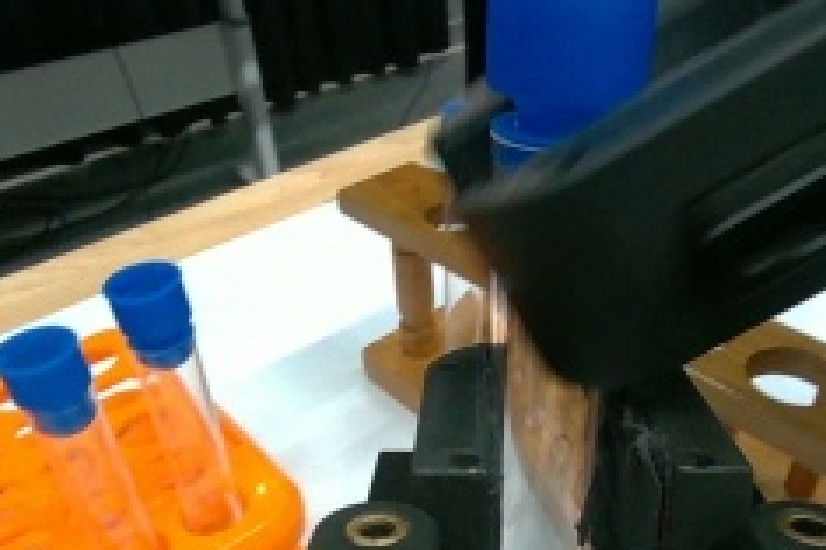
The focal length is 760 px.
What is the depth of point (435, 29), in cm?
260.2
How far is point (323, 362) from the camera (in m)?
0.332
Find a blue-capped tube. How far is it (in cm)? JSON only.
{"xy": [40, 362], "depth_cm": 15.0}
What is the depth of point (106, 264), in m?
0.445
